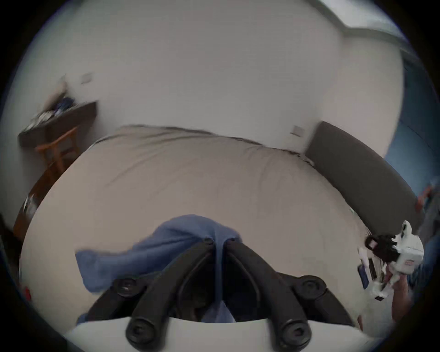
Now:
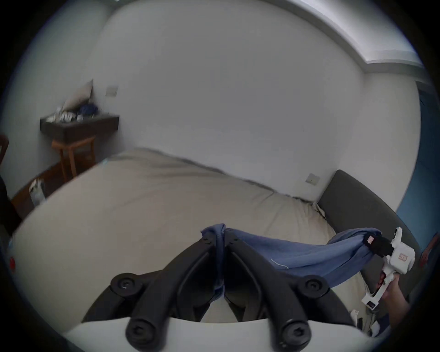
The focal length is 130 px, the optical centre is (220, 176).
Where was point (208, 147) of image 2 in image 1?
[191, 111]
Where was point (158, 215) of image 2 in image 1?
[155, 175]
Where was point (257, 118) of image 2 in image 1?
[236, 77]
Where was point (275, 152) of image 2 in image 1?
[257, 107]
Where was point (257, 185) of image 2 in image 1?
[244, 141]
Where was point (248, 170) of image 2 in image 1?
[234, 127]
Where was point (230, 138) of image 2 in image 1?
[211, 98]
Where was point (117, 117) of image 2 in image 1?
[94, 103]
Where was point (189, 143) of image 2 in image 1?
[171, 110]
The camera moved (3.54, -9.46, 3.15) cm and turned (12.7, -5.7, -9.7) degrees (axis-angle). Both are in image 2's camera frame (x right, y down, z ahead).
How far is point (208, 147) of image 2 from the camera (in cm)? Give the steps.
Match in image 1: (191, 111)
Lens distortion: too large to triangulate
Depth ~ 104.6 cm
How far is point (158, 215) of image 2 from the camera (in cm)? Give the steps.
Match in image 1: (155, 175)
Lens distortion: too large to triangulate
Depth ~ 50.3 cm
